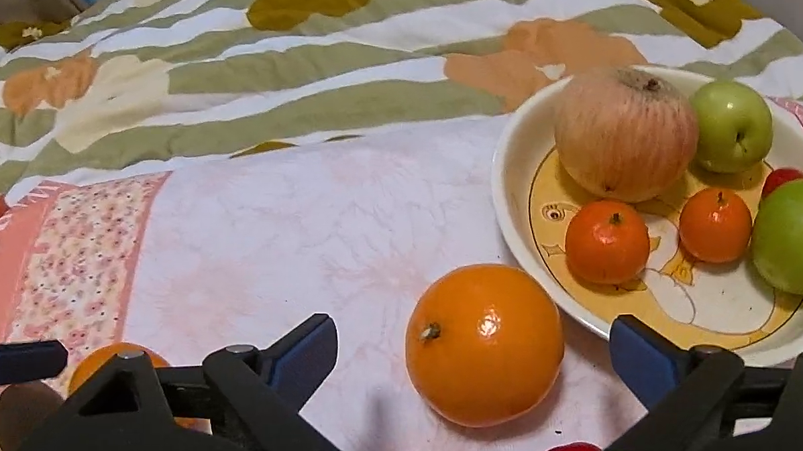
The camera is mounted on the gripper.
In the real world, how wide is the orange? -> 2.3 inches
Which is nearest the camera out of the striped floral quilt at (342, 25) and the large apple? -> the large apple
